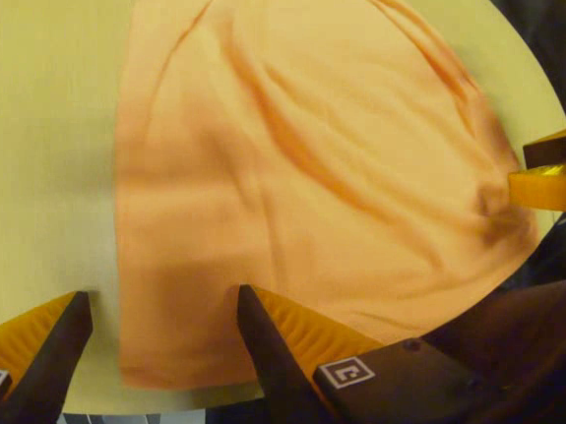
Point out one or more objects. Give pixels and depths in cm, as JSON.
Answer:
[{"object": "shirt", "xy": [278, 148], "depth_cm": 17.6}]

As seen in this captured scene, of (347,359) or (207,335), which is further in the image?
(207,335)

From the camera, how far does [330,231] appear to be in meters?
0.175

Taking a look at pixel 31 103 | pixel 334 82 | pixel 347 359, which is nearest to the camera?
pixel 347 359

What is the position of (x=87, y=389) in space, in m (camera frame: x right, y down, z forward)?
(-0.089, 0.117, 0.123)

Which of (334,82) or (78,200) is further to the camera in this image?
(334,82)

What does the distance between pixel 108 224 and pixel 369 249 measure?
0.145 m

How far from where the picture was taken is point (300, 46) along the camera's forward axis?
20.0 cm

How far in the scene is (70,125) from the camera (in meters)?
0.140

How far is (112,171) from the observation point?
5.69 inches

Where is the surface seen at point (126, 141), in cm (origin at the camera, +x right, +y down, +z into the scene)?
(-8.3, -4.3, 14.9)

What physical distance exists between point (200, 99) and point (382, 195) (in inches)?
5.07

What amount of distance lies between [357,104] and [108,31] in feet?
0.610

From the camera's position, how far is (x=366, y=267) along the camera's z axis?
0.585 ft

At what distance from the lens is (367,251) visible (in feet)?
0.594

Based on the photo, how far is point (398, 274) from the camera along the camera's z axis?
0.610 feet

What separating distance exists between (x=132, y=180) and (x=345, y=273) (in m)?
0.130

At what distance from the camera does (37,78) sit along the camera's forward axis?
0.449 ft
